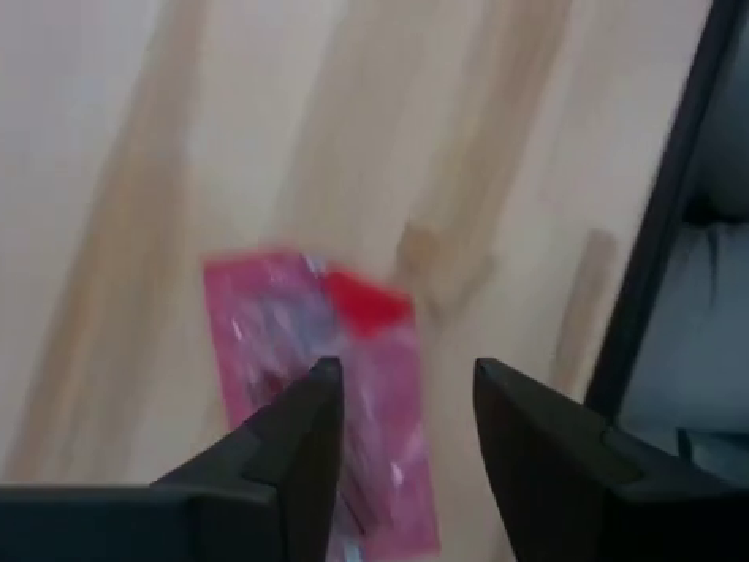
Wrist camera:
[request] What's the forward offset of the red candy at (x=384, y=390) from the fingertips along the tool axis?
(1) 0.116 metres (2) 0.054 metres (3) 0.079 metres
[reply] 2
